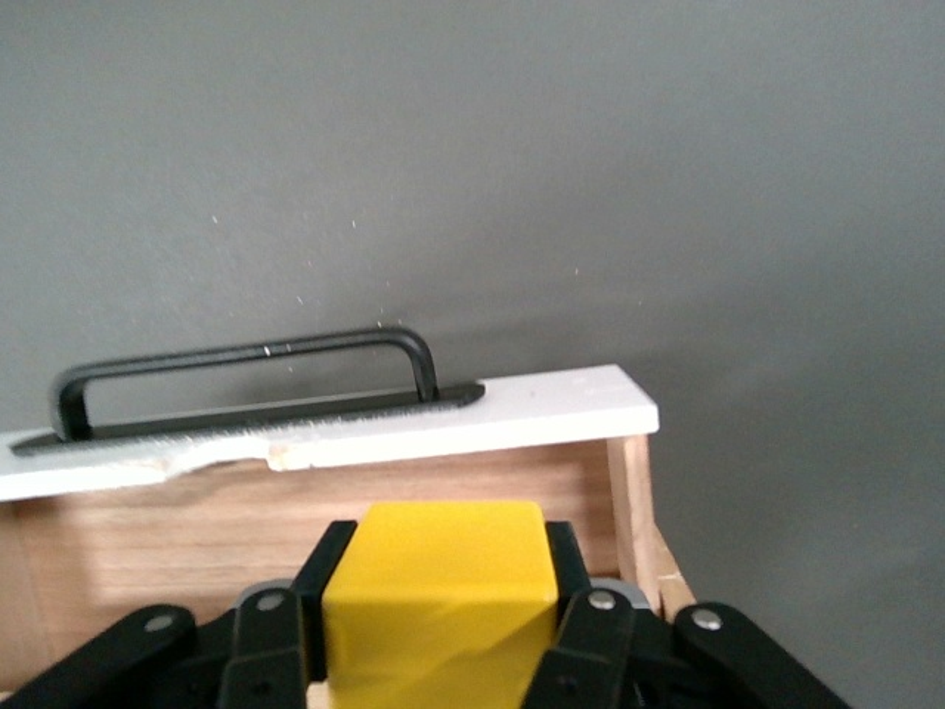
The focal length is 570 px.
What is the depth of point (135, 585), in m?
0.286
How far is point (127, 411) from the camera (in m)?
0.394
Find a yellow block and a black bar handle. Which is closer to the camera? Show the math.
Yellow block: pixel (440, 597), depth ≈ 11.2 cm
Black bar handle: pixel (70, 414), depth ≈ 23.7 cm
Compare the depths: 11.2 < 23.7
Closer: yellow block
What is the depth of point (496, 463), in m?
0.272
